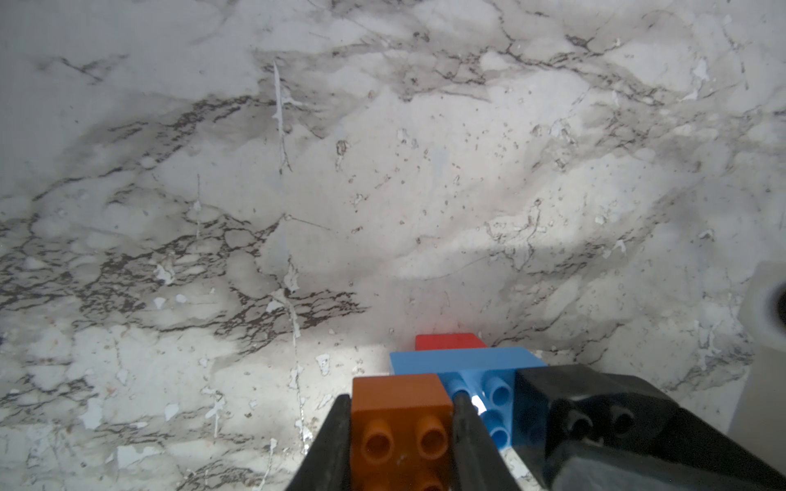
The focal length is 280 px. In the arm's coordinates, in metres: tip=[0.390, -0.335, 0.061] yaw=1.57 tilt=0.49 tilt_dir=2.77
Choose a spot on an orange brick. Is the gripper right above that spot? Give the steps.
Orange brick: at (402, 406)
Going straight down, the gripper lands at: (396, 406)
Error right in the picture ≈ -0.001 m
Error up in the picture ≈ 0.009 m
Picture right, in the arm's axes = (cos(yaw), sin(yaw)) = (cos(1.57), sin(1.57)) = (0.001, 1.000)
Picture up, in the arm's axes = (-sin(yaw), cos(yaw)) = (-1.000, 0.001)
Move = error right × picture right + error up × picture up = -0.001 × (0.001, 1.000) + 0.009 × (-1.000, 0.001) = (-0.009, -0.001) m
Target = tip + move = (0.390, -0.335) + (-0.009, -0.001) = (0.381, -0.336) m
Length of the move = √((-0.009)² + (-0.001)²) = 0.009 m
Lined up (within 0.02 m)? 0.009 < 0.02, so yes
